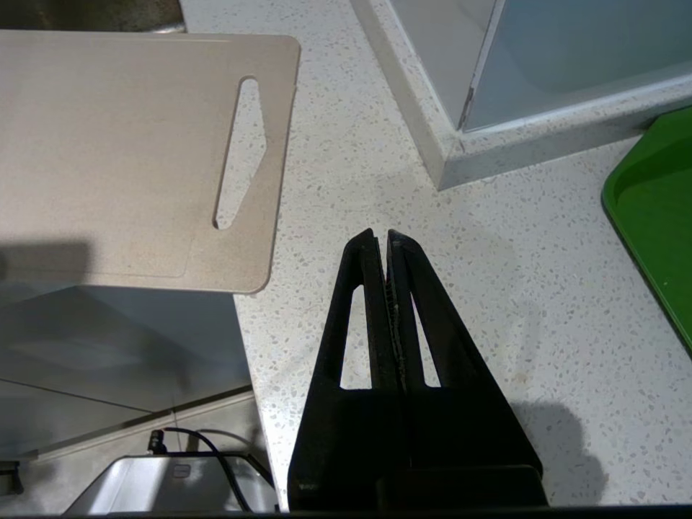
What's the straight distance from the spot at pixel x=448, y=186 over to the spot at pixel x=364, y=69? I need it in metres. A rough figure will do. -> Roughly 0.14 m.
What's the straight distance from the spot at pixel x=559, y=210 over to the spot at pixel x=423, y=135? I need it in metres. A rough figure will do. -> Roughly 0.12 m.
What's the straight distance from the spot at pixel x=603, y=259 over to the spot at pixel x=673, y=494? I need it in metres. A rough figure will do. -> Roughly 0.16 m.
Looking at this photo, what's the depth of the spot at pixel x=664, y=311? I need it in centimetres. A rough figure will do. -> 33 cm, roughly.
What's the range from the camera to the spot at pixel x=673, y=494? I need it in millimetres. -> Roughly 283 mm.
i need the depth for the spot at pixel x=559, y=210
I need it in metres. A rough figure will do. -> Close to 0.36 m.
